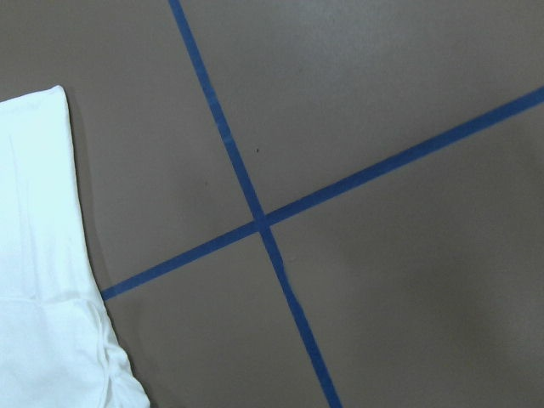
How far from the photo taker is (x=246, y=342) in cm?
32.2

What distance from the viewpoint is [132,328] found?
0.357 m

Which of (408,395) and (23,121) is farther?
(23,121)

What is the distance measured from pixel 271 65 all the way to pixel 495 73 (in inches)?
6.57

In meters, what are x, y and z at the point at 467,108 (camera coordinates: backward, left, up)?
(-0.279, -0.138, 0.067)

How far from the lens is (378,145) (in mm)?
296

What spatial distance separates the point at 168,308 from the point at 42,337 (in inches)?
5.62

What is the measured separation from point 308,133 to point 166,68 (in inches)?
5.90

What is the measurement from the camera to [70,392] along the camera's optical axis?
37.2cm

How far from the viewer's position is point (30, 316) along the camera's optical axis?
38.8cm

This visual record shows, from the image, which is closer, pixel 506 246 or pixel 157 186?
pixel 506 246

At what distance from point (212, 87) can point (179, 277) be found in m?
0.168

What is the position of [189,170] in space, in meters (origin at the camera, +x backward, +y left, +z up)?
(-0.346, 0.074, 0.029)

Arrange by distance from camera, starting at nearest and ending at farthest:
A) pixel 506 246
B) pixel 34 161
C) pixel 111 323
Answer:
pixel 506 246 → pixel 111 323 → pixel 34 161

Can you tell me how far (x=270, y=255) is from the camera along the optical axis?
0.319 meters

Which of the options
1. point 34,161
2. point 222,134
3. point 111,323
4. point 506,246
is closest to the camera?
point 506,246

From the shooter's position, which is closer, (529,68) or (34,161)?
(529,68)

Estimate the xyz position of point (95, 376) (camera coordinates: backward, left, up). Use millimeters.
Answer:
(-362, 164, -160)

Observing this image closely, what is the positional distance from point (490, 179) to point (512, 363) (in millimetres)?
124

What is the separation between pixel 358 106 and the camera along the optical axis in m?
0.303

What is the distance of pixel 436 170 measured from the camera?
0.283 m

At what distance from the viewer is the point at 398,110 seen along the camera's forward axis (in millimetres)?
293

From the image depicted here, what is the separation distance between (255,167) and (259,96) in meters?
0.060
